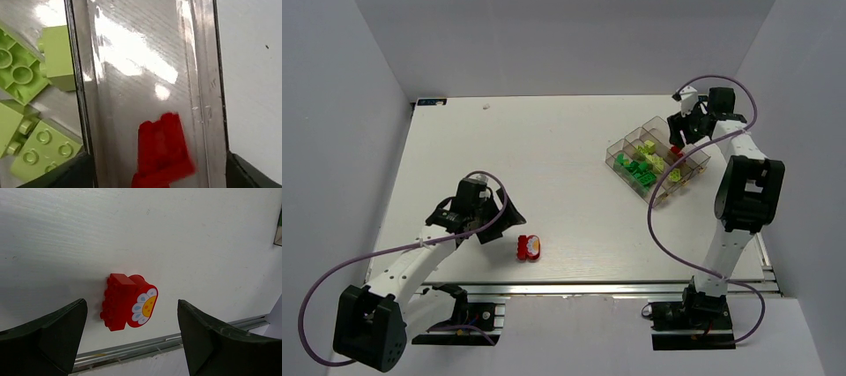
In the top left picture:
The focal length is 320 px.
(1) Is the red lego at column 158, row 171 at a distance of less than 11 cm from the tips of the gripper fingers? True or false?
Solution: True.
